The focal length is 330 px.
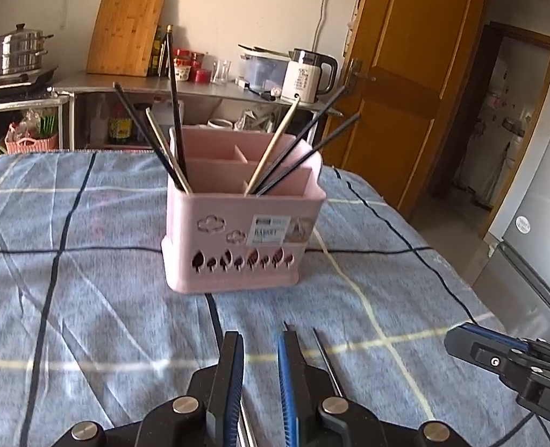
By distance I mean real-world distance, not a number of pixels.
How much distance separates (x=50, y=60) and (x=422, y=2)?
1.845 meters

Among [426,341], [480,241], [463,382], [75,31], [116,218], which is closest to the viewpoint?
[463,382]

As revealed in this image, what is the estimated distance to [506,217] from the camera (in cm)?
236.9

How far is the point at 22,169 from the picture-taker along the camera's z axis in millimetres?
444

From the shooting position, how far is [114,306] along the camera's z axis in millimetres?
273

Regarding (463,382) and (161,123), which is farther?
(161,123)

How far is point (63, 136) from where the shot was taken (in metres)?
1.060

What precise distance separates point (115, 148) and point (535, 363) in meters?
1.657

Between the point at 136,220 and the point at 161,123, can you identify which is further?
the point at 161,123

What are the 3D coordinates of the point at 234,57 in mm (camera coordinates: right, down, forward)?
(-200, -855, 1532)

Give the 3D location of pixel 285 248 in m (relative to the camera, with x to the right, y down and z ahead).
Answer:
(0.010, 0.025, 0.339)

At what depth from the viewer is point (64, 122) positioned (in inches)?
40.64

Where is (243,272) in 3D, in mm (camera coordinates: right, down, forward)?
(-32, 50, 336)

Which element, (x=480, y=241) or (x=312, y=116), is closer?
(x=312, y=116)

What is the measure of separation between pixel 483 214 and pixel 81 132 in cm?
382.9

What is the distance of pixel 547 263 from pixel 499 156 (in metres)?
3.286

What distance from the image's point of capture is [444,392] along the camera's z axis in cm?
26.7

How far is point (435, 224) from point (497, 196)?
66.09 inches

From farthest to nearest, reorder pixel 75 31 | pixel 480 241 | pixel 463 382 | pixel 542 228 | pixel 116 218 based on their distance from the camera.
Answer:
1. pixel 480 241
2. pixel 75 31
3. pixel 542 228
4. pixel 116 218
5. pixel 463 382

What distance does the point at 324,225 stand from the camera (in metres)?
0.490

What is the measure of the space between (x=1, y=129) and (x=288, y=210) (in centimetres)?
142.2

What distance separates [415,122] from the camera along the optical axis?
165.5 centimetres

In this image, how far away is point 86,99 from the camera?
125.1cm
